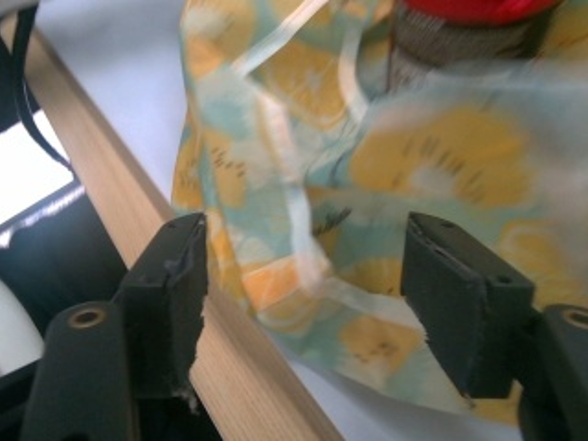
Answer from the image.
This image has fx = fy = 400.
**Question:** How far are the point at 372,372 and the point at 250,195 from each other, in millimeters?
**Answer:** 77 mm

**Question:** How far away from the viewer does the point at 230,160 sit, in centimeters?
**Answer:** 15.5 cm

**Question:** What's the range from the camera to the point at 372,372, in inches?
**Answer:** 5.4 in

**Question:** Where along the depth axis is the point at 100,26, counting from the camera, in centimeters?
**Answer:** 30.9 cm

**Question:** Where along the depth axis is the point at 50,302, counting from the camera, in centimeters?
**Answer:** 29.1 cm

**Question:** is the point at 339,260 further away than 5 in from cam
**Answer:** yes

